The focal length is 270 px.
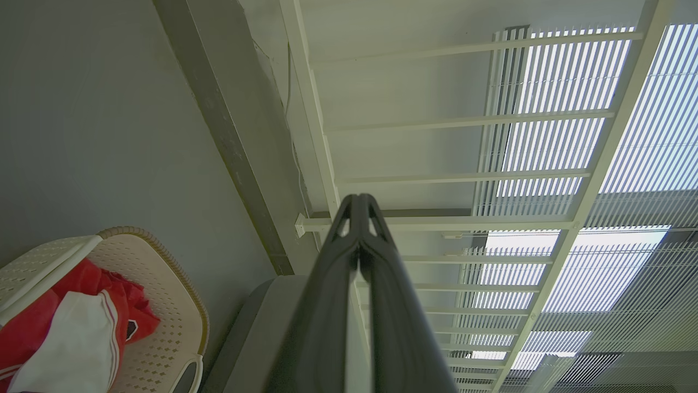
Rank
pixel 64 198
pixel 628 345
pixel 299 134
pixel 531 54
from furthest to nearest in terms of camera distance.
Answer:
pixel 628 345
pixel 299 134
pixel 531 54
pixel 64 198

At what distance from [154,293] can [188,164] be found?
0.298 m

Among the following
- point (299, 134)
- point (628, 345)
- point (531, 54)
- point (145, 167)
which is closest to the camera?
point (145, 167)

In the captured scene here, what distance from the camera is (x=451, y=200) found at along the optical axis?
1.104 metres

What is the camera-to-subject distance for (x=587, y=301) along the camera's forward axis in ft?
4.242

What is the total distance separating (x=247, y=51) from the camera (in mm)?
753

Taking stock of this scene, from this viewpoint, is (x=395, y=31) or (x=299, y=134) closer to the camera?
(x=395, y=31)

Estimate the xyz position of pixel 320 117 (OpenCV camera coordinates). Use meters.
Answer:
(-0.077, -0.206, 0.783)

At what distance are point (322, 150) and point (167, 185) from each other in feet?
1.387

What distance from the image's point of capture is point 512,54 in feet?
2.603

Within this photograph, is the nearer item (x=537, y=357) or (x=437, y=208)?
(x=437, y=208)

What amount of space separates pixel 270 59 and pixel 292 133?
272 millimetres

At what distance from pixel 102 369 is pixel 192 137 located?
47.0cm

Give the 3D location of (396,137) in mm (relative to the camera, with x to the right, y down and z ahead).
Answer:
(194, -194, 1043)

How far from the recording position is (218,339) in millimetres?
675

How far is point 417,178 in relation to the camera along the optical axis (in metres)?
0.858

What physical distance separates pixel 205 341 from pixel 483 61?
3.436 ft

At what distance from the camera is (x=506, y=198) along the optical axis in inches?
39.06

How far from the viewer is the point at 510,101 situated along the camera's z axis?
0.849 metres

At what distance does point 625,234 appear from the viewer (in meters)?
1.083

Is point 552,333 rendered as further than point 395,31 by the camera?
Yes

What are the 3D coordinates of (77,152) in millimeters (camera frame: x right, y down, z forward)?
(-415, -53, 392)

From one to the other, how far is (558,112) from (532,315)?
936mm
